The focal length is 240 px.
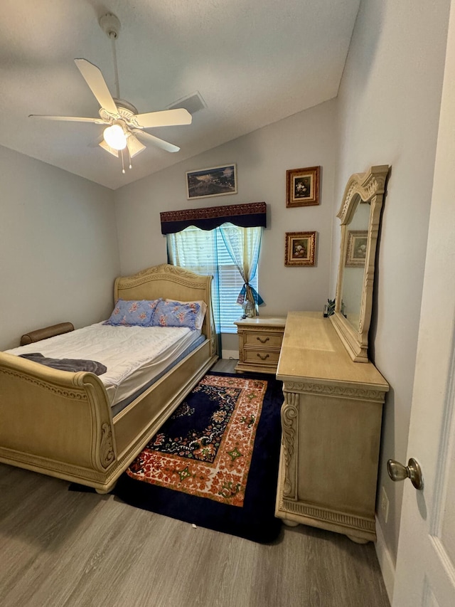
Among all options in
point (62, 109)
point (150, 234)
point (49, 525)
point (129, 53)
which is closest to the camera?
point (49, 525)

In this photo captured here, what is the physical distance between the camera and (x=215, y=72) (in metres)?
1.94

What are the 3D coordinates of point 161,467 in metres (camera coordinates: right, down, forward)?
(-0.47, 1.15, 1.69)

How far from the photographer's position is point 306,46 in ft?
6.07

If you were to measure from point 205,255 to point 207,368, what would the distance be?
1.54m

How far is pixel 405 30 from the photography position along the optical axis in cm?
97

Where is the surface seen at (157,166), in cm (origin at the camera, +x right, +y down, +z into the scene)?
(-94, -184, 326)

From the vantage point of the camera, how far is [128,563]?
3.81 feet

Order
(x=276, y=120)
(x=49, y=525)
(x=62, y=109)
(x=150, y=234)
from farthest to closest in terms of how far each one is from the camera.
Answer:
(x=150, y=234) → (x=276, y=120) → (x=62, y=109) → (x=49, y=525)

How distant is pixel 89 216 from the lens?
10.4 ft

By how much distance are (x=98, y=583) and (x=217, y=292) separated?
2.77m

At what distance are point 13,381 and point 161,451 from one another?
1.11m

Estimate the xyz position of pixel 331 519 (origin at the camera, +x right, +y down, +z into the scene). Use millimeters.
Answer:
(537, 1114, 1248)

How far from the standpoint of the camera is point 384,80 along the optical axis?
3.87 ft

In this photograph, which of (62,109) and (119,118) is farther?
(62,109)

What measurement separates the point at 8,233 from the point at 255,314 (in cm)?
274

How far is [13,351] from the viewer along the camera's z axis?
2.07 metres

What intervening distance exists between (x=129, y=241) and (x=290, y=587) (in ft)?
12.6

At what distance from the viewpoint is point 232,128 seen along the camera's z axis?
2.77 m

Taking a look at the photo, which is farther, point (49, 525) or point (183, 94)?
point (183, 94)

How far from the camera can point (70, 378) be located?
135 centimetres

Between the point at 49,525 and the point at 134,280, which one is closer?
the point at 49,525

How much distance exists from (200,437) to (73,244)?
8.75ft
